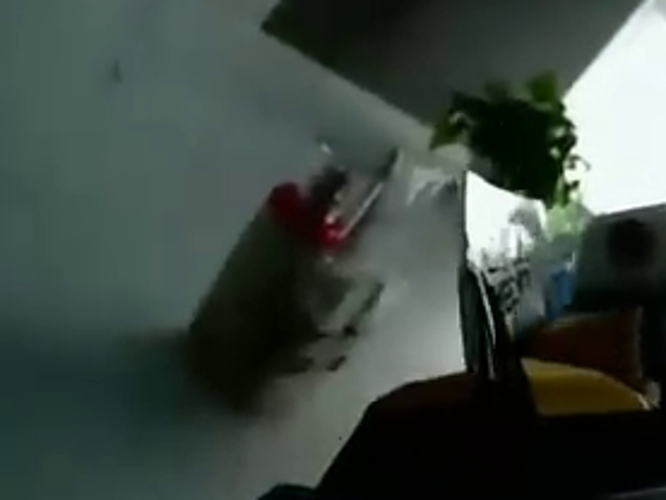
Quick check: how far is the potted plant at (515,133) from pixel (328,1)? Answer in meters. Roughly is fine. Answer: About 2.68 meters
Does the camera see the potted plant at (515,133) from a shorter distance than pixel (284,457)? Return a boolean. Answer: False
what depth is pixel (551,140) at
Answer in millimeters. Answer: About 1114 millimeters
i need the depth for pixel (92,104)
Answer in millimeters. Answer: About 440 millimeters
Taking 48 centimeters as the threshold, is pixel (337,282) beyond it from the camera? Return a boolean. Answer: False
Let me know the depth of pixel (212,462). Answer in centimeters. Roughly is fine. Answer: About 26 centimeters
